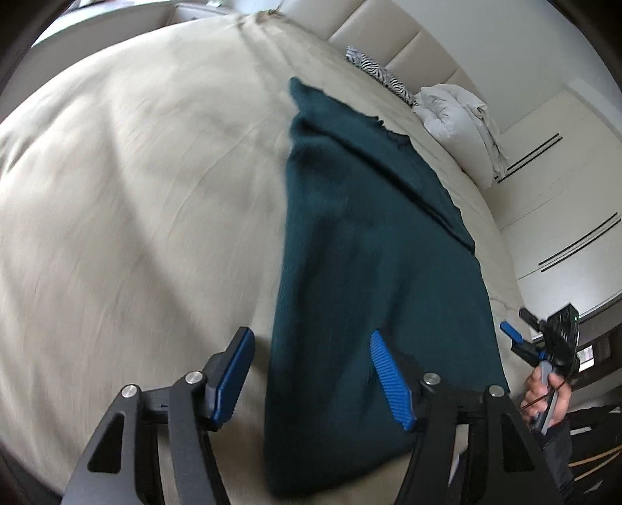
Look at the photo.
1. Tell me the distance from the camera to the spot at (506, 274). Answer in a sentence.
I'd estimate 71.9 centimeters.
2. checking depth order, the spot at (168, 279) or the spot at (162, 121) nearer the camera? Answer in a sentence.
The spot at (168, 279) is closer to the camera.
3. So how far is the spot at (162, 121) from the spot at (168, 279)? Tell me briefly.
About 13.3 centimeters apart.
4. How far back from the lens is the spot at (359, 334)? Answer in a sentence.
The camera is 16.0 centimeters from the spot at (359, 334).
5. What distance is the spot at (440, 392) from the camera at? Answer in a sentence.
It's about 6.5 centimeters away.
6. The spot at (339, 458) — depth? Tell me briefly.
Around 10.9 centimeters.
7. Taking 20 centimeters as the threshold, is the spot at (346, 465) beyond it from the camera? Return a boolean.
False
